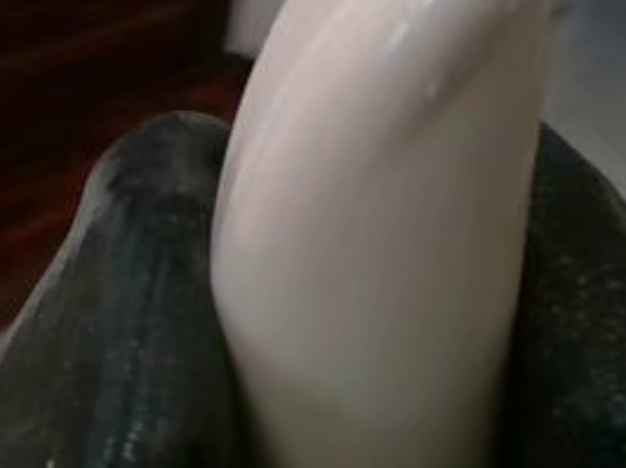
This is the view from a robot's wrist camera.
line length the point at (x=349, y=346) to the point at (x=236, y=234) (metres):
0.010
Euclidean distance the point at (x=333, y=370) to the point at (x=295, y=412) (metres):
0.005
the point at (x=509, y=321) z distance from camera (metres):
0.065
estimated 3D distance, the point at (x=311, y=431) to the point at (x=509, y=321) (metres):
0.015
